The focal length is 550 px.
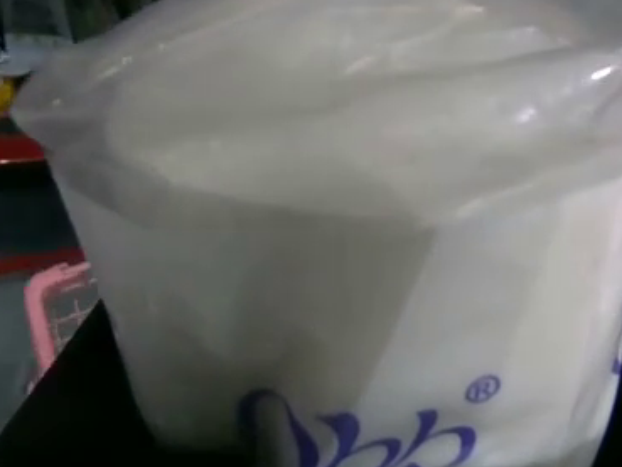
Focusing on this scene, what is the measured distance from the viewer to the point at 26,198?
3.396 ft

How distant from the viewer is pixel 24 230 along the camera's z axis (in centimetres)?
102.6

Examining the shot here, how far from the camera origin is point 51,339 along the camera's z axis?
0.474 m

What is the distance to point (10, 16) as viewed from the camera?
2.022 feet

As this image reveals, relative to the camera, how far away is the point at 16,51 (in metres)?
0.614
